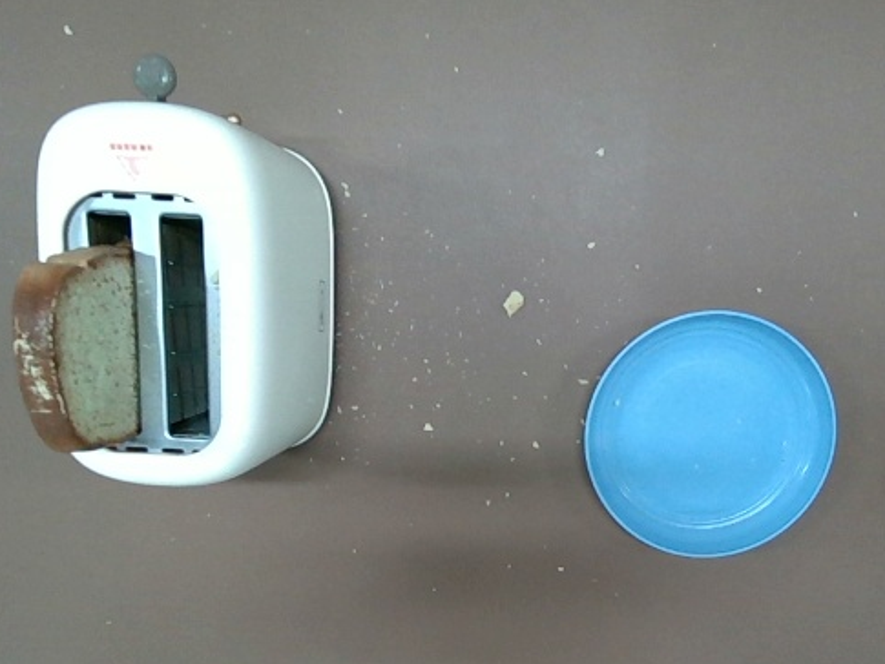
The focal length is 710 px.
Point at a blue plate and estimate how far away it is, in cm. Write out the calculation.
Position in the image: (714, 415)
Edges: (620, 523), (800, 344)
Apparent size = √((800 − 620)² + (523 − 344)²) = 254 px
Physical size ≈ 19.8 cm
Distance = focal length × physical size ÷ apparent size = 710 × 19.8 ÷ 254 = 55.3 cm
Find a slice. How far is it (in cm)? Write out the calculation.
Position in the image: (77, 354)
Edges: (71, 249), (79, 450)
Apparent size = √((79 − 71)² + (450 − 249)²) = 201 px
Physical size ≈ 10.3 cm
Distance = focal length × physical size ÷ apparent size = 710 × 10.3 ÷ 201 = 36.4 cm
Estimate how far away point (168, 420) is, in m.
0.42
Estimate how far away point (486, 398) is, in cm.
57.5
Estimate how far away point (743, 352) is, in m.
0.56
